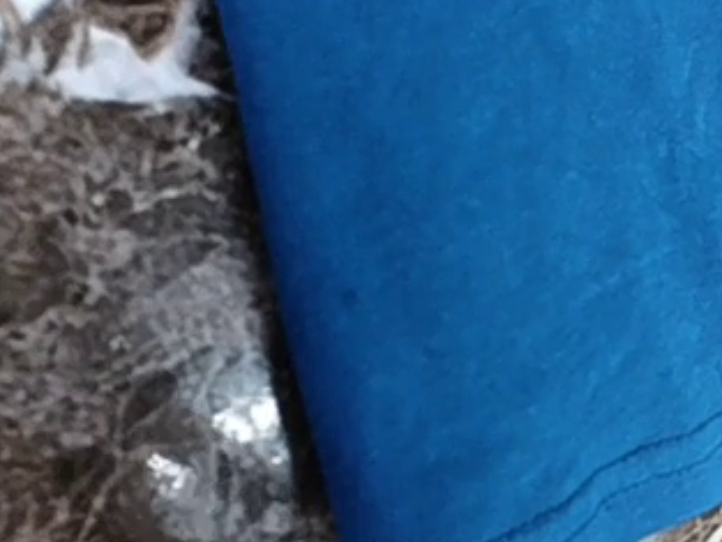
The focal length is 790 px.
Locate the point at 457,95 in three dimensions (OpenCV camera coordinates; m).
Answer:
(0.013, -0.025, 0.110)

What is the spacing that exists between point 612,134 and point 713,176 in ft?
0.085

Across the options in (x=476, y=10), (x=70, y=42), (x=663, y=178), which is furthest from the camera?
(x=663, y=178)

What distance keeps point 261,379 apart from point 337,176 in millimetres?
29

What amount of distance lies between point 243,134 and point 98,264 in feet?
0.081

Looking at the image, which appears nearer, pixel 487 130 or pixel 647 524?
pixel 487 130

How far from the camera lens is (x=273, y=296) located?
0.348ft

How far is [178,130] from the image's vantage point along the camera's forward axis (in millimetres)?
97

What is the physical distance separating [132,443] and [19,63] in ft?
0.162

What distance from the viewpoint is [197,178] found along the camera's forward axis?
0.324 feet

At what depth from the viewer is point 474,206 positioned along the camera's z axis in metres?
0.114

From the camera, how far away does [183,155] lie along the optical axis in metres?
0.098

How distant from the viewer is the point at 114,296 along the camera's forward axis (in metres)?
0.096

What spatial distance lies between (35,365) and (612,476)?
0.317ft

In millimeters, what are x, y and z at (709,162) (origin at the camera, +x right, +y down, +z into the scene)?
(64, -21, 135)

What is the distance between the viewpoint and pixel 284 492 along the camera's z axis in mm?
110

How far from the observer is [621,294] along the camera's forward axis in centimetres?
13.0

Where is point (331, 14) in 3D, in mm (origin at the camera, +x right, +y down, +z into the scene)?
(-4, -33, 99)

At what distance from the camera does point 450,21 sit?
0.108 metres

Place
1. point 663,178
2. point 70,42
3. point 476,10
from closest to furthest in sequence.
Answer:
point 70,42, point 476,10, point 663,178

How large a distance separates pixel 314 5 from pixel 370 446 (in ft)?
0.194

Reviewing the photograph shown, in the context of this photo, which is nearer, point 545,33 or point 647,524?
point 545,33

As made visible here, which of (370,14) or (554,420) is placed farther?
(554,420)
